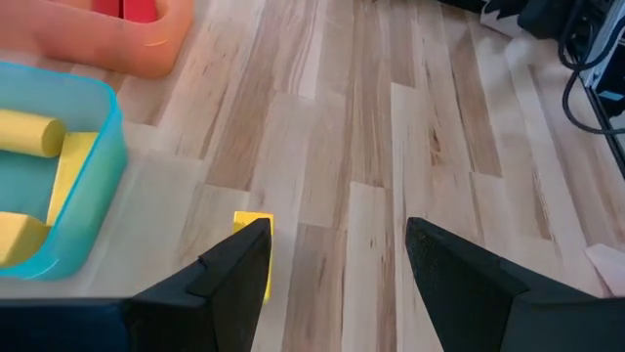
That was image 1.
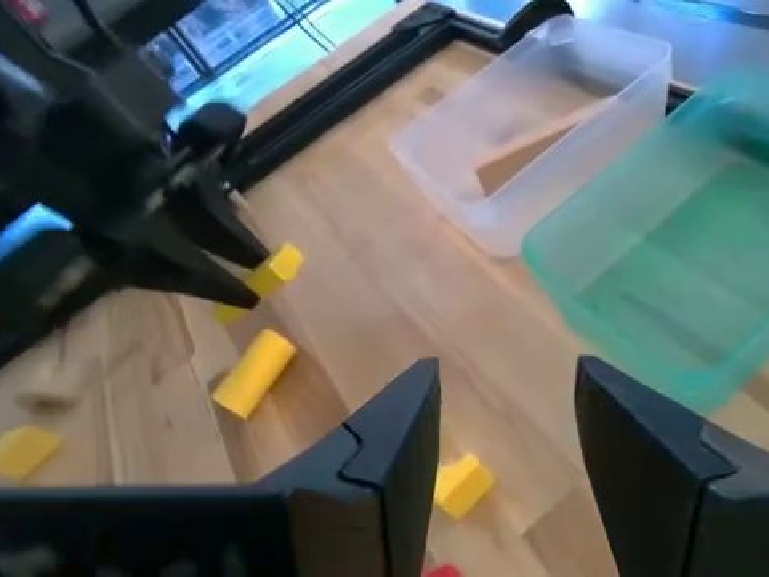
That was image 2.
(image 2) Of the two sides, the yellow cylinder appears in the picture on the left.
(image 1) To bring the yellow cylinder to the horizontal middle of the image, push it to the right.
